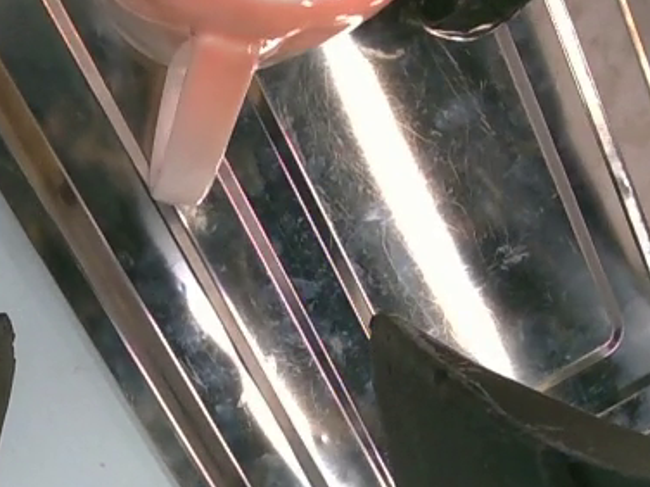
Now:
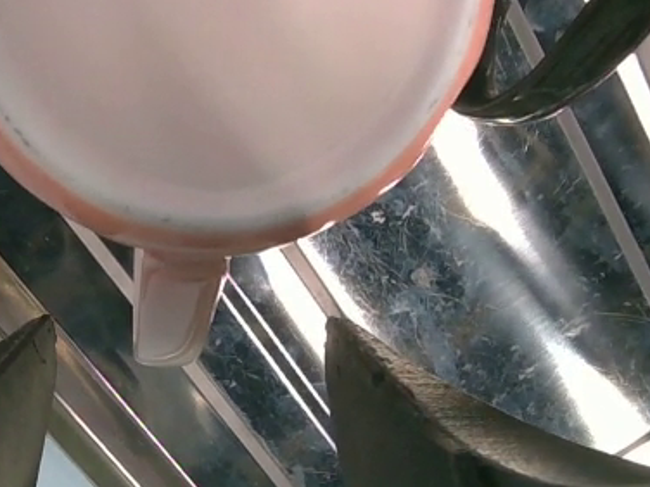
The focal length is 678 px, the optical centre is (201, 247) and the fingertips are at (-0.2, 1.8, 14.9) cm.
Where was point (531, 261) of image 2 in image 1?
[482, 189]
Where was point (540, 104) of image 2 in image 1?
[490, 17]
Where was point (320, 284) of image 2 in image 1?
[305, 185]
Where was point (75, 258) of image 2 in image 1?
[99, 131]
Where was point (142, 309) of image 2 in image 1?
[173, 120]
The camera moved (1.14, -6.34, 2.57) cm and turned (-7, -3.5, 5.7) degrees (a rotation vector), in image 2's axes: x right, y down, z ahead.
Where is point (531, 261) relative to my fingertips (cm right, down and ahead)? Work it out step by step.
Same point in image 1: (482, 189)
Lens distortion: small
Without the rotation = (482, 189) rotated by (7, 3.5, -5.7) degrees = (527, 70)
Disparity in y = 70 - 261 = -191 px
Pixels from centre = 70 - 247 = -177 px
Depth = (focal length * move down - pixels from centre * move ahead) / disparity = (678 * (-6.34) - (-177) * 2.57) / (-191) = (-4298.52 - (-454.89)) / (-191) = -3843.63 / (-191) = 20.1 cm
Right of the camera = (x - centre x) * depth / focal length = (531 - 201) * 20.1 / 678 = 9.8 cm
Down from the camera = (y - centre y) * depth / focal length = (261 - 247) * 20.1 / 678 = 0.4 cm
From the fingertips = (right, down, depth) - fingertips = (9.8, 0.4, 20.1) - (-0.2, 1.8, 14.9) = (10.0, -1.4, 5.2) cm
If I closed now, would that point be between the fingertips? no
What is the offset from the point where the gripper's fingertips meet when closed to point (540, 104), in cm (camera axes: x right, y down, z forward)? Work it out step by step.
Same point in image 1: (490, 17)
Lens distortion: small
Without the rotation = (490, 17) rotated by (7, 3.5, -5.7) degrees = (527, -121)
Disparity in y = -121 - 104 = -225 px
Pixels from centre = -121 - 247 = -368 px
Depth = (focal length * move down - pixels from centre * move ahead) / disparity = (678 * (-6.34) - (-368) * 2.57) / (-225) = (-4298.52 - (-945.76)) / (-225) = -3352.76 / (-225) = 14.9 cm
Right of the camera = (x - centre x) * depth / focal length = (540 - 201) * 14.9 / 678 = 7.5 cm
Down from the camera = (y - centre y) * depth / focal length = (104 - 247) * 14.9 / 678 = -3.1 cm
From the fingertips = (right, down, depth) - fingertips = (7.5, -3.1, 14.9) - (-0.2, 1.8, 14.9) = (7.7, -4.9, 0.0) cm
If I closed now, would that point be between the fingertips? no
